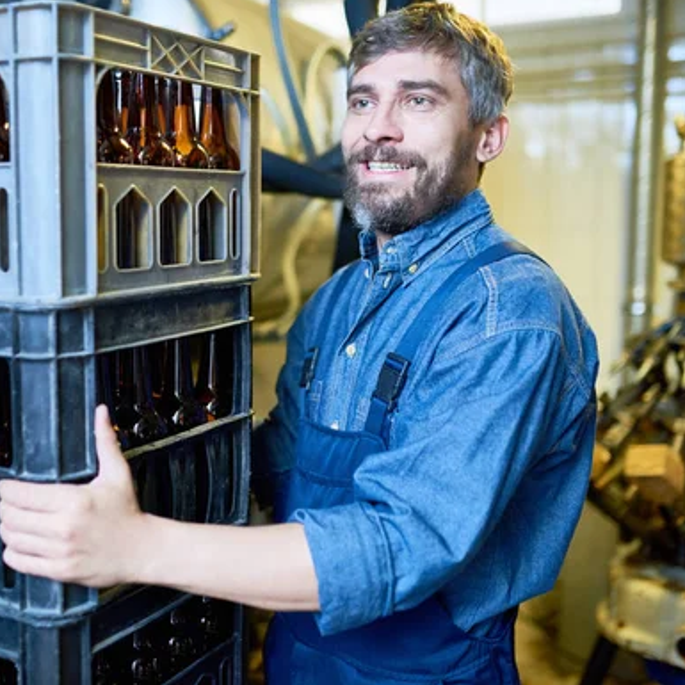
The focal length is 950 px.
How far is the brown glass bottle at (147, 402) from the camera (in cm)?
142.3
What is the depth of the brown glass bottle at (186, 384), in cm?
149.4
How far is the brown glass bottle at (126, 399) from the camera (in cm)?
141.3
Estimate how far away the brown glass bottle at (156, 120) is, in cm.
146.2
